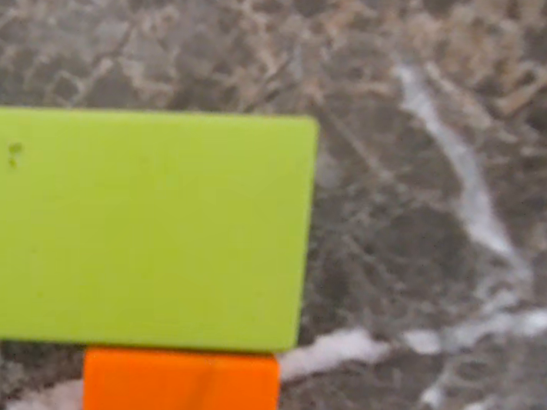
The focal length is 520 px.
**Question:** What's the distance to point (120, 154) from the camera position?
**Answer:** 66 millimetres

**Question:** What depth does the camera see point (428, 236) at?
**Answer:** 93 millimetres

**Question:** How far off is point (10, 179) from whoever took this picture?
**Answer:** 63 millimetres

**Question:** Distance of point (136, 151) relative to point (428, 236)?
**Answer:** 50 millimetres

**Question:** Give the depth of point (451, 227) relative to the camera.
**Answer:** 94 millimetres

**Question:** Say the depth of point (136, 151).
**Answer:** 66 millimetres

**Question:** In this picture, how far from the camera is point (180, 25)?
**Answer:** 81 millimetres

